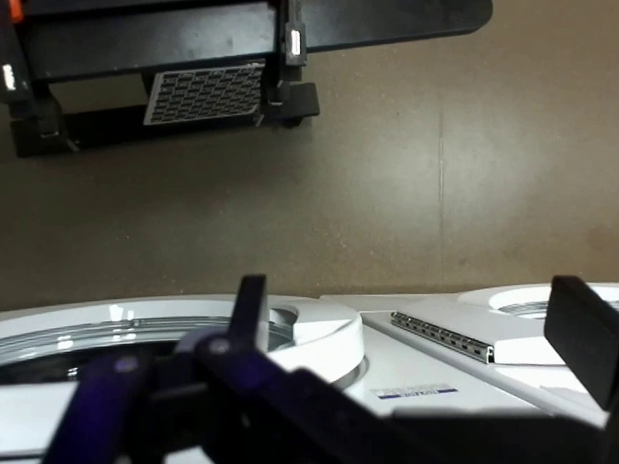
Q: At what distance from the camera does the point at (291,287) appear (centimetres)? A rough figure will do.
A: ~119 cm
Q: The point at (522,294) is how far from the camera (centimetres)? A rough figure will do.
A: ~92 cm
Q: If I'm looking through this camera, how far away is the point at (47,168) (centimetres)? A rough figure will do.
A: ~106 cm
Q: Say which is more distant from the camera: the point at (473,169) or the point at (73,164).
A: the point at (473,169)
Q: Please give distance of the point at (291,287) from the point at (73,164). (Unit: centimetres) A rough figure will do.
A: ~53 cm
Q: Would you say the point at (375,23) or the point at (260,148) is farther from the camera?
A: the point at (260,148)
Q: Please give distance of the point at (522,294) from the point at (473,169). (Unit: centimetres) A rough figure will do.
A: ~45 cm
